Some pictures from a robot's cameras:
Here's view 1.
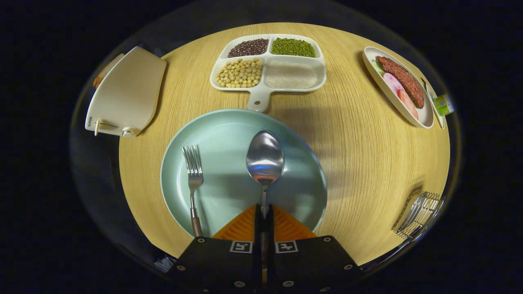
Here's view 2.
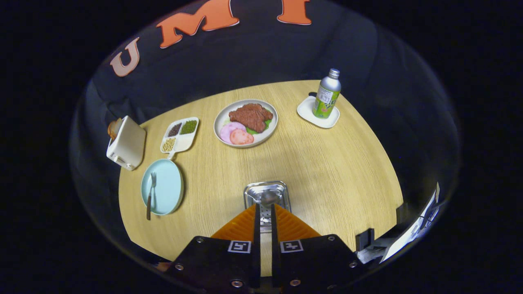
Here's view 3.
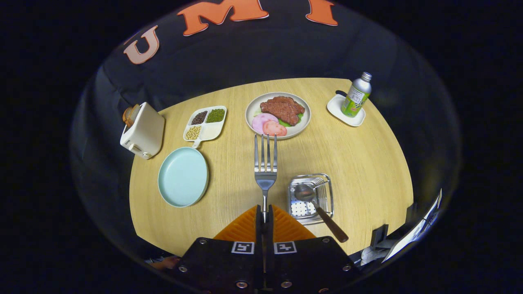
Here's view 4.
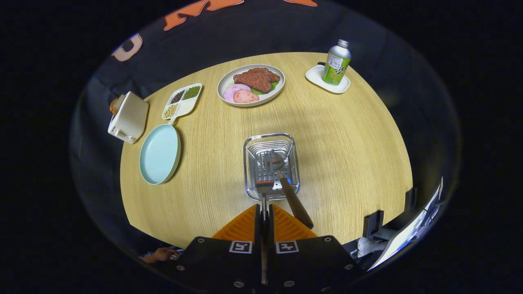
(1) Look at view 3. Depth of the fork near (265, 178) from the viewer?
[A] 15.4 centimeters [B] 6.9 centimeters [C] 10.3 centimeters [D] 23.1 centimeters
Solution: A
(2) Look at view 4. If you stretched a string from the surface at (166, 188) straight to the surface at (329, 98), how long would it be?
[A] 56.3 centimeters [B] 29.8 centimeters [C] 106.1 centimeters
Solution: A
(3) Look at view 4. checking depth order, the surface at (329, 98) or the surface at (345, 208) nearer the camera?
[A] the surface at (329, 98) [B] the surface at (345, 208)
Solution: B
